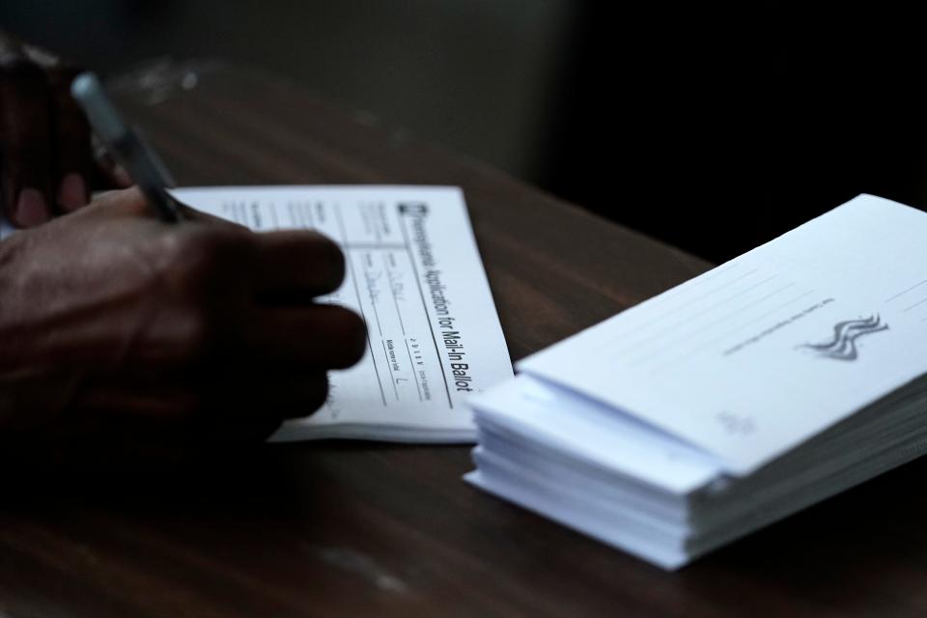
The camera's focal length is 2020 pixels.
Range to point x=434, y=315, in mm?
Approximately 1227 mm
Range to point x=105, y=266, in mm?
Approximately 1016 mm
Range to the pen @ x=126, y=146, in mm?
Approximately 1028 mm
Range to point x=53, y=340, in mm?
Approximately 1024 mm
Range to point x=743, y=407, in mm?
Approximately 1002 mm
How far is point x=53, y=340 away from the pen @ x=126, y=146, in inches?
Approximately 4.2 in
